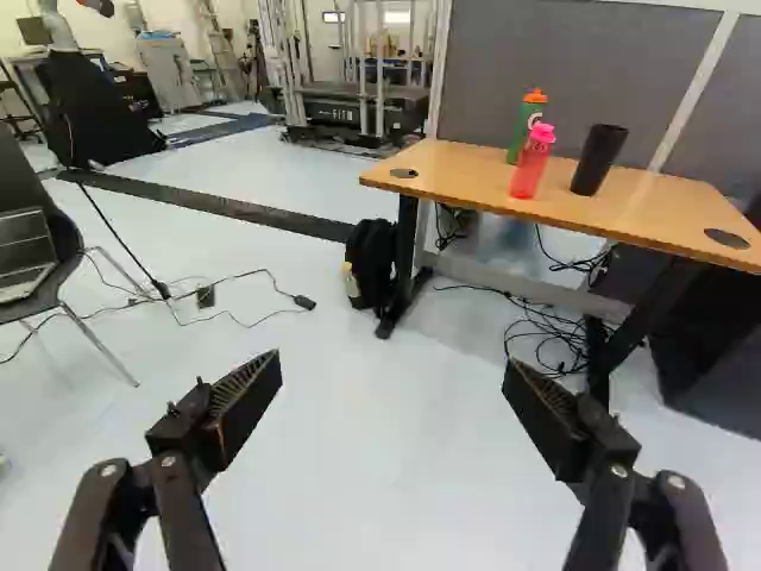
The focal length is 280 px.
On which side should I place a label so it sits over the green cylindrical plastic bottle at 532,107, right or left?
Answer: Right.
Hooking the black cup and towing it rightward across the picture would take it which way, toward the centre or away from the centre?
Answer: Away from the centre.
